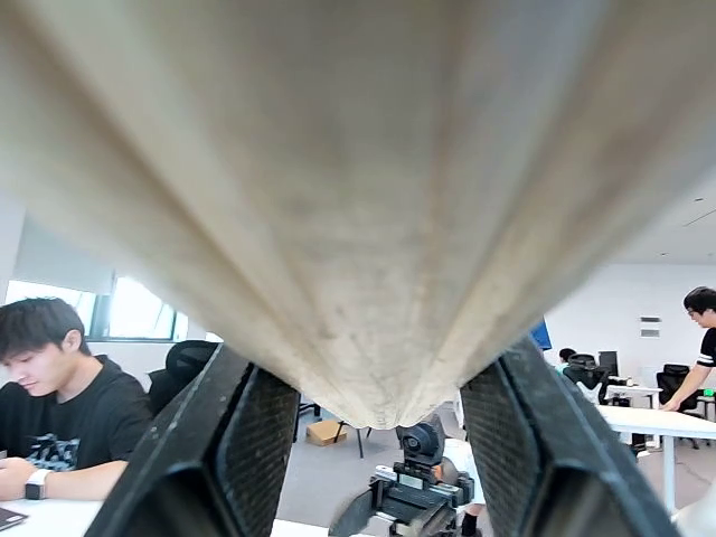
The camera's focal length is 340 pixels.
Question: The spare leg @ (359, 201) is how far from the camera in meters?
Answer: 0.039 m.

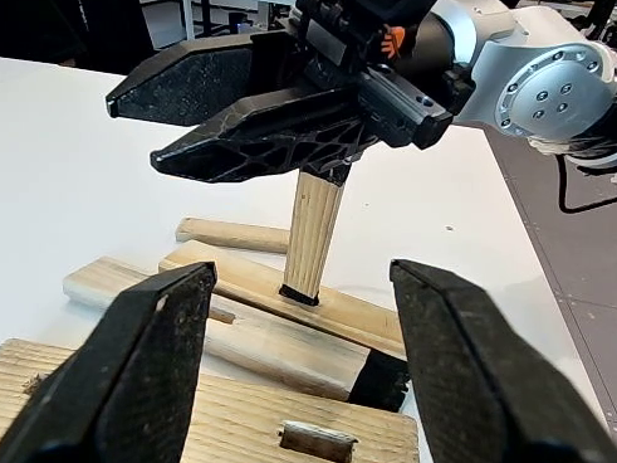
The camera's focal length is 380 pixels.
Question: Point (299, 18) is how far from the camera in meters?
Answer: 0.162 m.

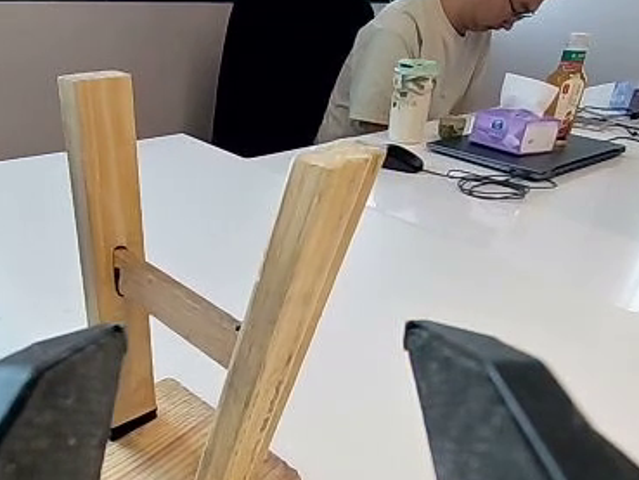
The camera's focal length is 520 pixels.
Question: The bottle @ (414, 104) is how far from the camera in meters?
Answer: 0.988 m.

